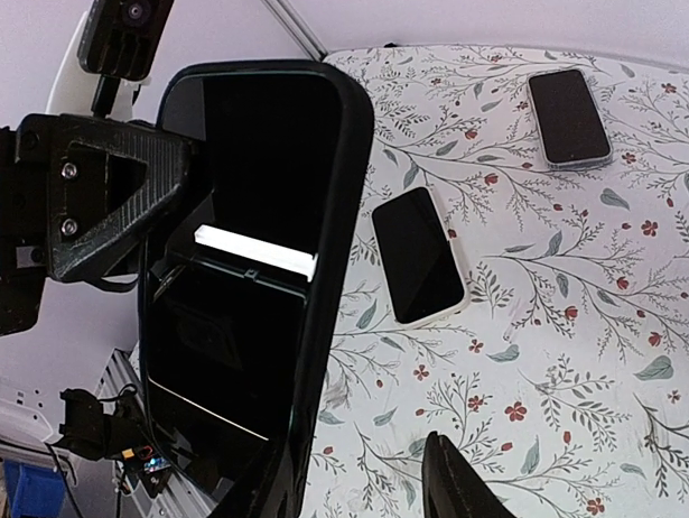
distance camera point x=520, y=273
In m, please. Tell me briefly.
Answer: Roughly 0.317 m.
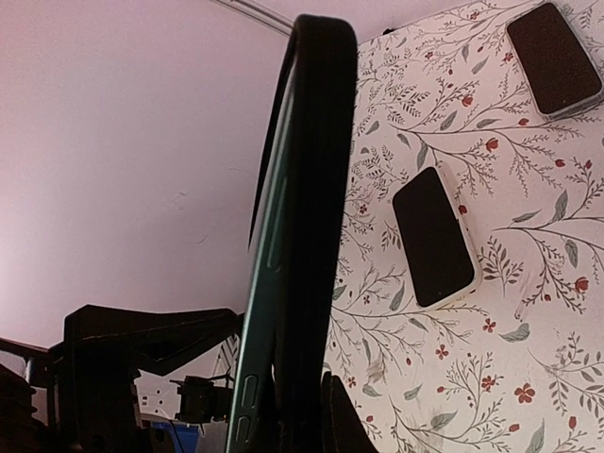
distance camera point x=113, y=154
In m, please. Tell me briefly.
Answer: Roughly 0.569 m.
